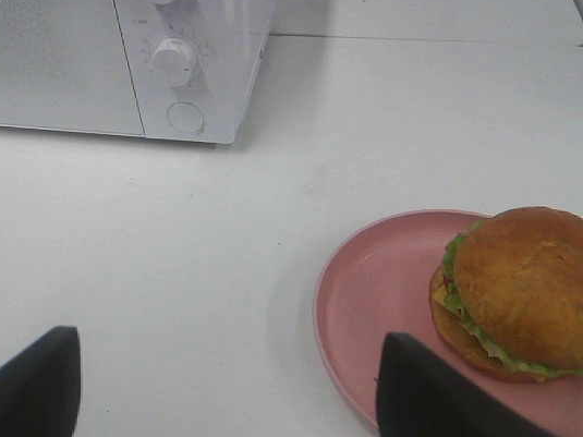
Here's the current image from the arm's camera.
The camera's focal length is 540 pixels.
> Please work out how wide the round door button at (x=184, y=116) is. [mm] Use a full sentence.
The true width of the round door button at (x=184, y=116) is 34 mm.
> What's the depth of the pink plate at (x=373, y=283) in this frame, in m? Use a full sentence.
The pink plate at (x=373, y=283) has a depth from the camera of 0.420 m.
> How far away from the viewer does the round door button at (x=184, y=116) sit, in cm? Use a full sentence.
Measured from the camera, the round door button at (x=184, y=116) is 51.8 cm away.
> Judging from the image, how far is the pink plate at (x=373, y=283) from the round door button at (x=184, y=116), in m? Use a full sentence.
Going straight from the pink plate at (x=373, y=283) to the round door button at (x=184, y=116) covers 0.236 m.
